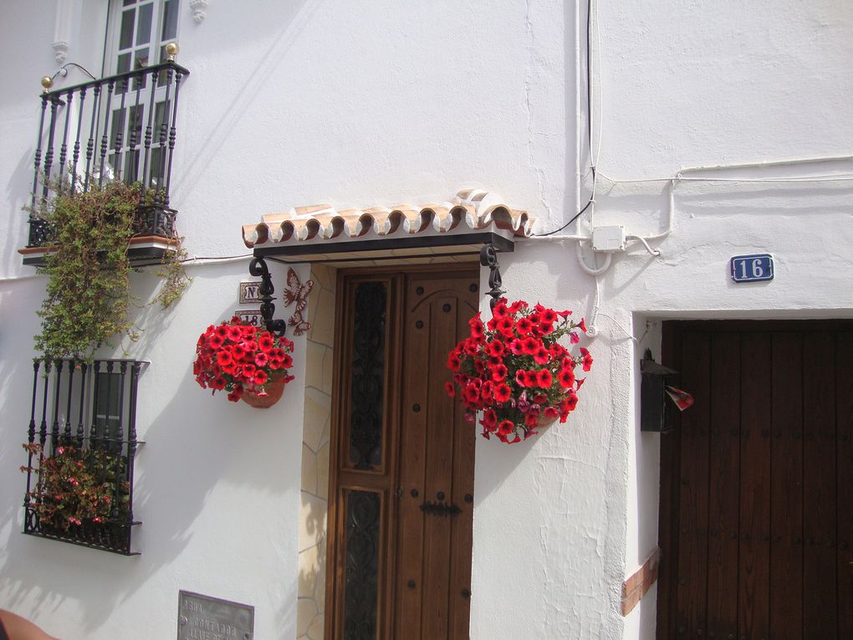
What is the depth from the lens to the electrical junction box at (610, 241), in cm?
361.9
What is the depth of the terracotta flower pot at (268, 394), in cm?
440.6
